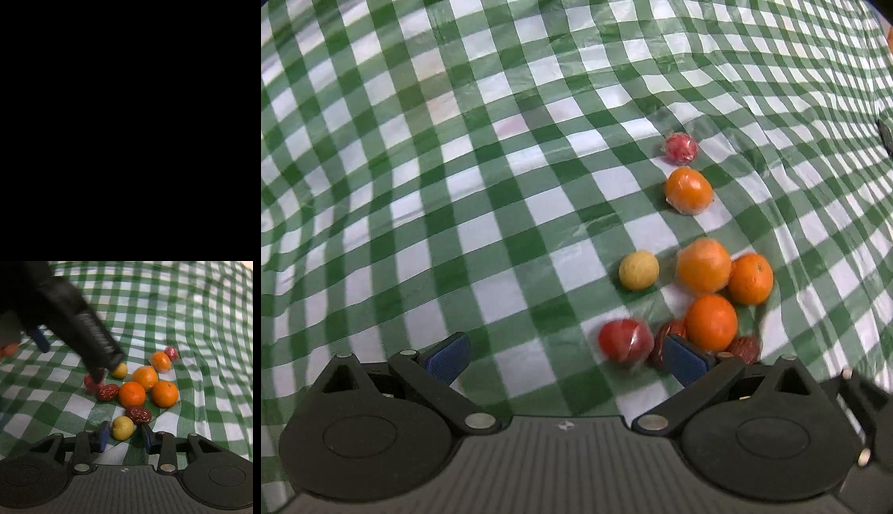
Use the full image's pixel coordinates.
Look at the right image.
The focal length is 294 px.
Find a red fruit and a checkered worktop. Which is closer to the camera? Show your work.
Red fruit: pixel (626, 340), depth ~ 16.6 cm
Checkered worktop: pixel (459, 198), depth ~ 24.4 cm
Compare the depths: 16.6 < 24.4
Answer: red fruit
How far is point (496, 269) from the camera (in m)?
0.212
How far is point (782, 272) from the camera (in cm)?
19.0
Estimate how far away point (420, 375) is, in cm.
7.6
